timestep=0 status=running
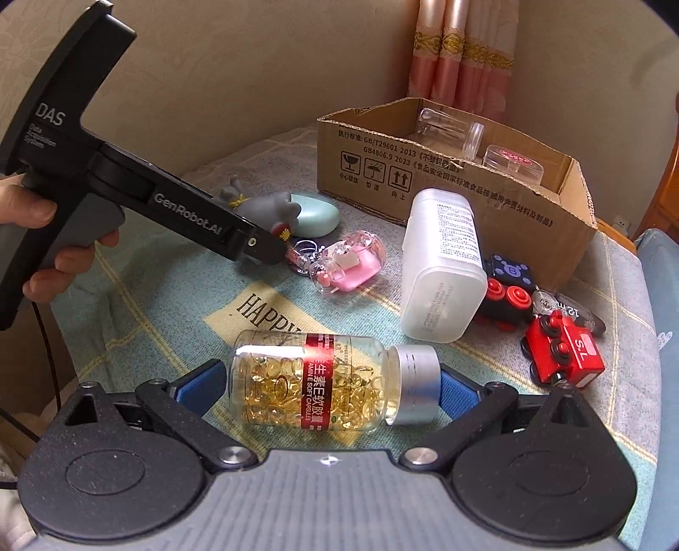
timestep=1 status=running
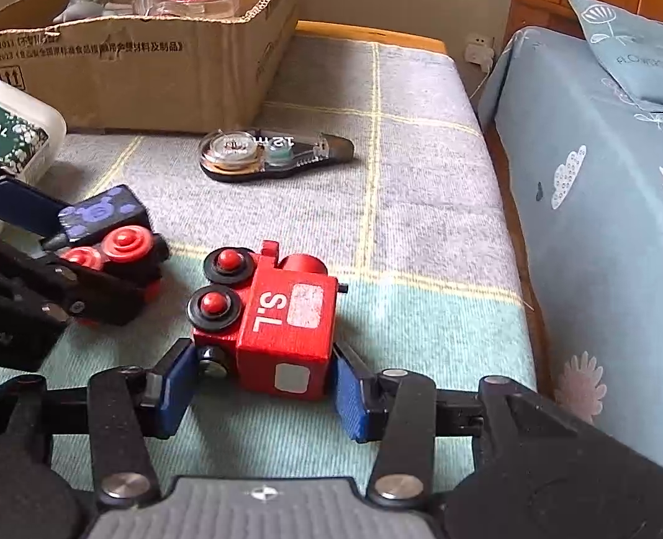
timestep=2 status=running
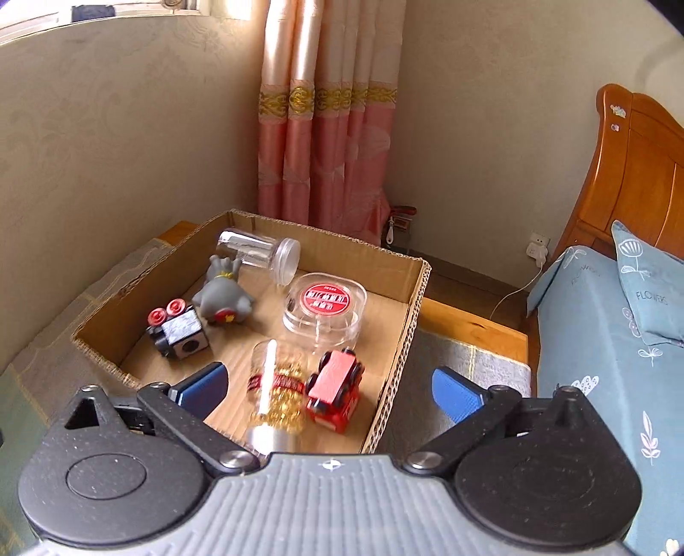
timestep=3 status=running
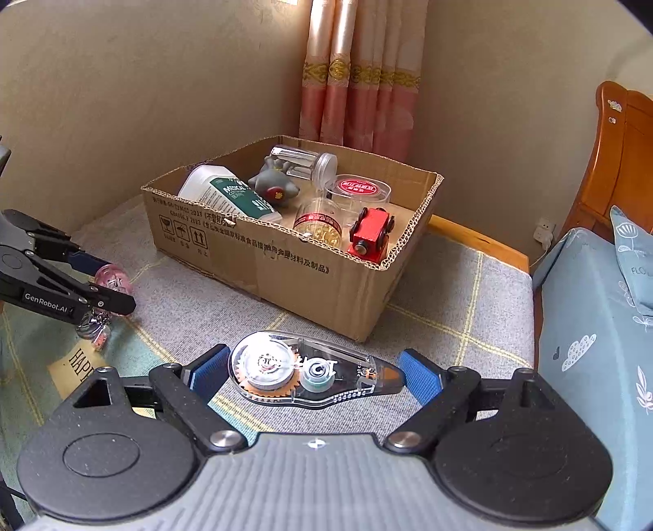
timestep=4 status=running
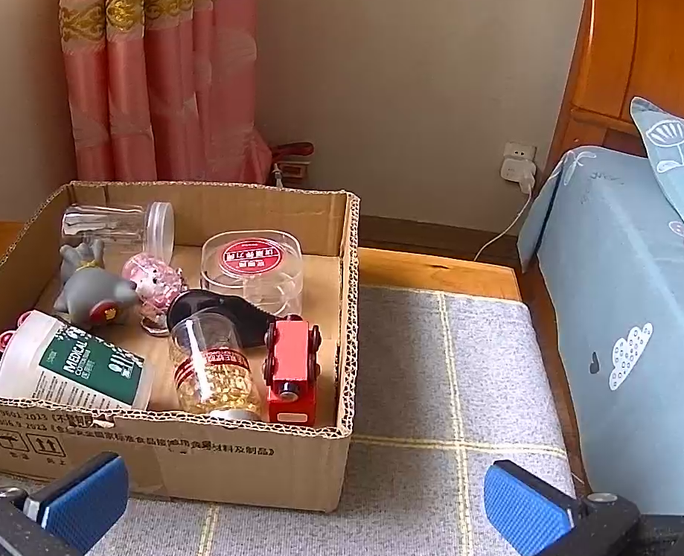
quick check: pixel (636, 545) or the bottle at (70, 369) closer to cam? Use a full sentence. Of pixel (636, 545) and the bottle at (70, 369), the lower depth value goes to pixel (636, 545).
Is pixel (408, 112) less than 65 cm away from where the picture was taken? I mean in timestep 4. no
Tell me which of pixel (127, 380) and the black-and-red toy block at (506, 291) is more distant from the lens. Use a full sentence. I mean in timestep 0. Of pixel (127, 380) and the black-and-red toy block at (506, 291), the one with the larger depth is the black-and-red toy block at (506, 291).
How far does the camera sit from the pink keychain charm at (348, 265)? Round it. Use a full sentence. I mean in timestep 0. Seen from the camera, the pink keychain charm at (348, 265) lies at a depth of 21 cm.
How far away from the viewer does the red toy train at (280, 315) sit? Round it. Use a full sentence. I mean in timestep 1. The red toy train at (280, 315) appears at a camera distance of 13 cm.
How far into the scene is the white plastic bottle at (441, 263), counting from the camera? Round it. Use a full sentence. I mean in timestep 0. Looking through the camera, the white plastic bottle at (441, 263) is about 15 cm away.
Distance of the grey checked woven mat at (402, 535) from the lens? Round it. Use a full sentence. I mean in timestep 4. The grey checked woven mat at (402, 535) appears at a camera distance of 29 cm.
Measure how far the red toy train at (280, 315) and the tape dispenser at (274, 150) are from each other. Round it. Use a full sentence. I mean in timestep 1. As the crow flies, the red toy train at (280, 315) to the tape dispenser at (274, 150) is 14 cm.
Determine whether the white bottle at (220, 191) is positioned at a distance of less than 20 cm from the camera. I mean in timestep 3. no
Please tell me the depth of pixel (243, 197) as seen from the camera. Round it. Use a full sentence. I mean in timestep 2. The z-distance from the camera to pixel (243, 197) is 68 cm.
